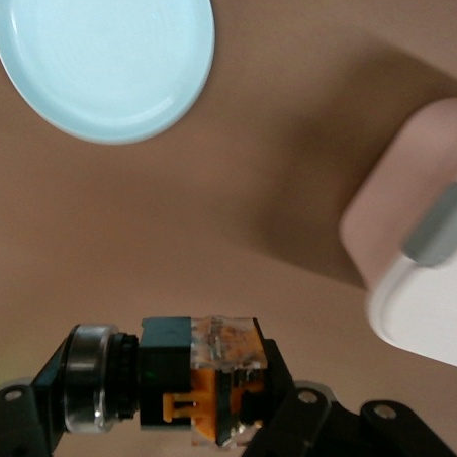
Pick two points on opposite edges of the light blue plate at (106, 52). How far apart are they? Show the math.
Physical size ≈ 18.4 cm
Opposite edges: (0, 57), (211, 57)
Size in the image = 211 − 0 = 211 px
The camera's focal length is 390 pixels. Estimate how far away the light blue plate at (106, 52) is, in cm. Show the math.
Distance from the camera = focal length × physical size / size in the image = 390 × 18.4 / 211 = 34.0 cm
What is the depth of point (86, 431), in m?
0.12
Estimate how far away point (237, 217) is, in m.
0.45
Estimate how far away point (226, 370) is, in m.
0.11
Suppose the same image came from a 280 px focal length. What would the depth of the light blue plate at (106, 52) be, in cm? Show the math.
Distance from the camera = focal length × physical size / size in the image = 280 × 18.4 / 211 = 24.4 cm
